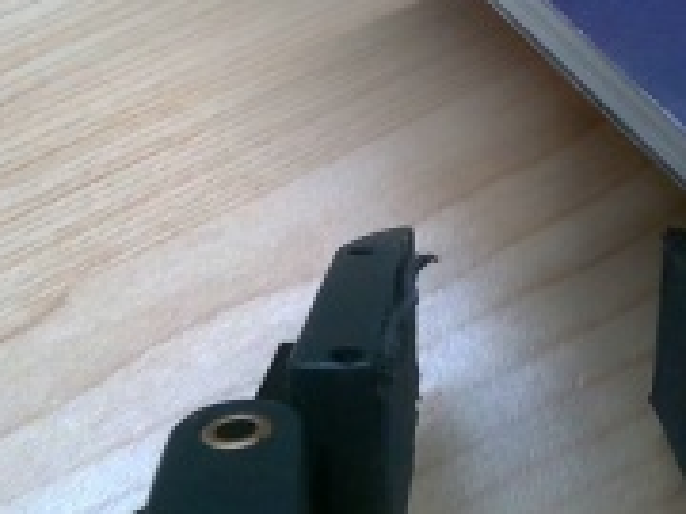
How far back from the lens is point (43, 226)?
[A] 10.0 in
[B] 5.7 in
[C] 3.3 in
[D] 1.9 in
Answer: B
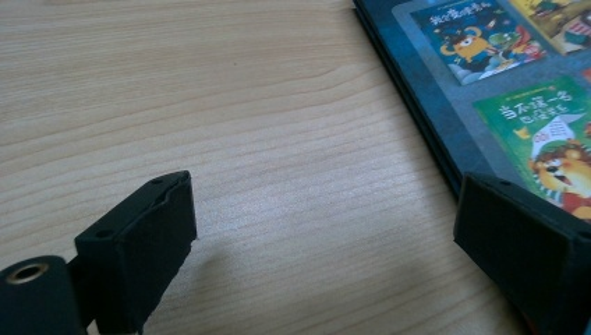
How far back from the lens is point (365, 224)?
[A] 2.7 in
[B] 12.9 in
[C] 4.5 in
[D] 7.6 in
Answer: C
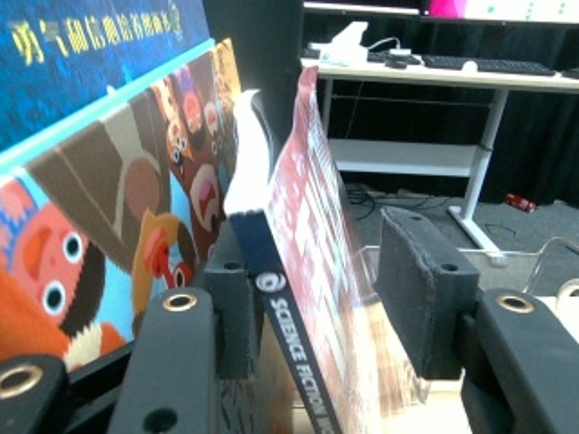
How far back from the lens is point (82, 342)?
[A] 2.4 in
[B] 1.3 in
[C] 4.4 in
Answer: A
